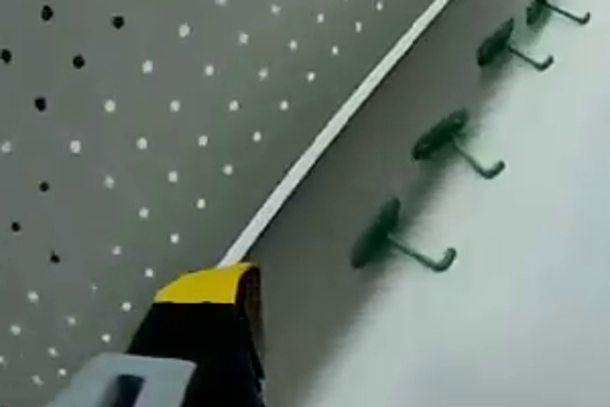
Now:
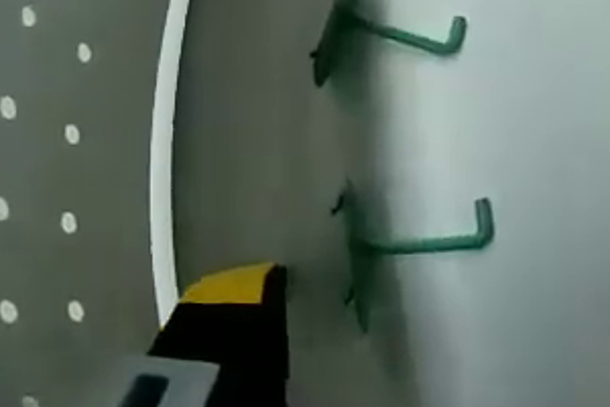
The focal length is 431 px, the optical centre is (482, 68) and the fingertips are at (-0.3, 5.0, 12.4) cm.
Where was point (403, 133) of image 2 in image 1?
[439, 200]
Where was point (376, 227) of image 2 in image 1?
[394, 231]
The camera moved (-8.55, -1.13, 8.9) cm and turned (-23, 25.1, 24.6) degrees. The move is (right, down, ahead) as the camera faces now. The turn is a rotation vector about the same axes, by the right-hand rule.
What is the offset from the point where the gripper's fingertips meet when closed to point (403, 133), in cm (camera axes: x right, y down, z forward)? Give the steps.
Match in image 1: (439, 200)
Lens distortion: small
With the camera's turn undone = (439, 200) rotated by (23, -25.1, -24.6) degrees = (266, 80)
Disparity in x = 266 - 403 = -137 px
Pixels from centre = 266 - 482 = -216 px
Depth = (focal length · move right - pixels from centre · move ahead) / disparity = (431 · (-8.55) - (-216) · 8.9) / (-137) = (-3685.05 - (-1922.4)) / (-137) = -1762.65 / (-137) = 12.9 cm
Right of the camera = (x - centre x) · depth / focal length = (403 - 482) · 12.9 / 431 = -2.4 cm
Down from the camera = (y - centre y) · depth / focal length = (133 - 68) · 12.9 / 431 = 1.9 cm
From the fingertips = (right, down, depth) - fingertips = (-2.4, 1.9, 12.9) - (-0.3, 5.0, 12.4) = (-2.1, -3.1, 0.5) cm
If I closed now, would that point be between the fingertips? no
